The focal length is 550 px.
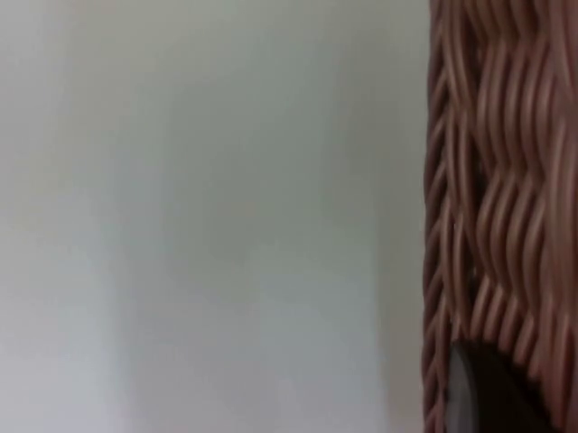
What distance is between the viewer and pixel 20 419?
0.171 meters

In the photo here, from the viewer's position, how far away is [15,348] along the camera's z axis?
168 millimetres

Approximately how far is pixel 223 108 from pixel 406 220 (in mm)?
85

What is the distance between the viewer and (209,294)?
0.625 feet

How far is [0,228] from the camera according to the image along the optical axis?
0.162 metres

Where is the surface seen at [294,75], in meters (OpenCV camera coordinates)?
(0.001, -0.053, 0.194)

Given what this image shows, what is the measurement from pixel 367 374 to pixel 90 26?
15.8cm

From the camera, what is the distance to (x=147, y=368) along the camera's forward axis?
185 mm

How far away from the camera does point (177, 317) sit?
0.614ft

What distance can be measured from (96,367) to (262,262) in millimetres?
64

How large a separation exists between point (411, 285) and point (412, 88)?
7.7 cm

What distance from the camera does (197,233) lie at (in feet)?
0.612

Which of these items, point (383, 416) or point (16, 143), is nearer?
point (16, 143)

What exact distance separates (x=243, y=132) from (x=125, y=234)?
0.170ft

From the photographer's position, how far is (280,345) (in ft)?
0.667

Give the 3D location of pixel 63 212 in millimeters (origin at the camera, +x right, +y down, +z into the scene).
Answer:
(-69, -4, 169)

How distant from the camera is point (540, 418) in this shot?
106 millimetres

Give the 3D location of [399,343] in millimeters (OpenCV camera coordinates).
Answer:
(43, 47, 225)

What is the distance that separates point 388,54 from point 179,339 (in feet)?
0.416
